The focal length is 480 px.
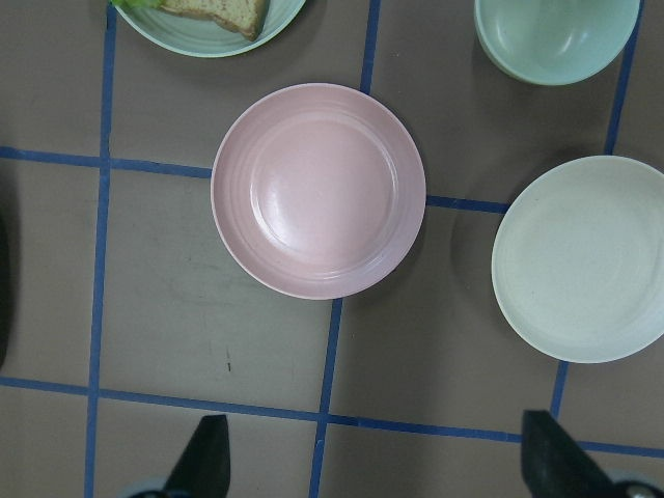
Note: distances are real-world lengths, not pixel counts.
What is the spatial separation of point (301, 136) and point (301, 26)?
10.1cm

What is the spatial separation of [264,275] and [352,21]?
256 mm

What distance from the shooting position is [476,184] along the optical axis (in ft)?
1.550

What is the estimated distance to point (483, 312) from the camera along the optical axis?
19.35 inches

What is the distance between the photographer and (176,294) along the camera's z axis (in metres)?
0.489

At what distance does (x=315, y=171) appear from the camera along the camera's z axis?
470 millimetres

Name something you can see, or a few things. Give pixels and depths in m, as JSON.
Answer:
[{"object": "white plate", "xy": [582, 260], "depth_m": 0.477}, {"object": "pink plate", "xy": [317, 190], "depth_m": 0.473}]

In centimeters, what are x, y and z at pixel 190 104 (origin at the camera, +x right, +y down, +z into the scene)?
(-14.1, -13.8, 46.1)

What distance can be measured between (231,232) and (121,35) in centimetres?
21.1

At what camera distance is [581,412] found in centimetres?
50.7

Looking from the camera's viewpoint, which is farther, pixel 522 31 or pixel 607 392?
pixel 607 392

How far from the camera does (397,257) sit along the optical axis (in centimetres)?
46.4

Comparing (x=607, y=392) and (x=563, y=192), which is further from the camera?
(x=607, y=392)

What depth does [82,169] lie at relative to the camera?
0.470 metres

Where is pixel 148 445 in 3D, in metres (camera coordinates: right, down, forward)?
(-0.201, 0.212, 0.514)

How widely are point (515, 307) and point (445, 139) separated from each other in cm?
18.0

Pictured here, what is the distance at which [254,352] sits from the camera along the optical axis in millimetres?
498

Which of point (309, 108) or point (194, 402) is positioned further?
point (194, 402)
